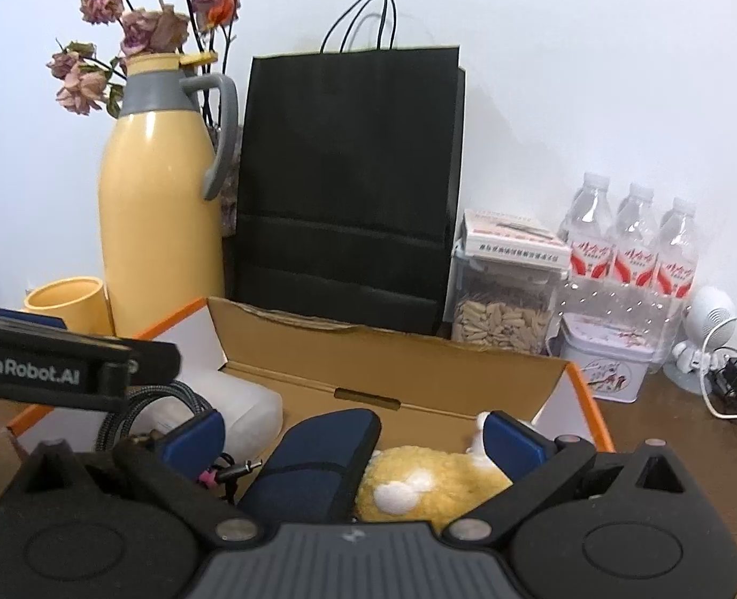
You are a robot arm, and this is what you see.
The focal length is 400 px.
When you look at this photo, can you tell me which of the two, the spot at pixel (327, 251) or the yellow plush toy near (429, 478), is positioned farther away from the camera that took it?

The spot at pixel (327, 251).

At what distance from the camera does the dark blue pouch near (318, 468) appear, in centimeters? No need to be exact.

Approximately 20 centimeters.

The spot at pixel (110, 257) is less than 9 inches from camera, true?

No.

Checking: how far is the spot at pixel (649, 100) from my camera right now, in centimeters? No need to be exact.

Approximately 36 centimeters.

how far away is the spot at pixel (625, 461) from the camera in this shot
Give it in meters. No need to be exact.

Approximately 0.07 meters.

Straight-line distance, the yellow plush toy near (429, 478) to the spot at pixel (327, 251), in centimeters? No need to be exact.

Approximately 30 centimeters.

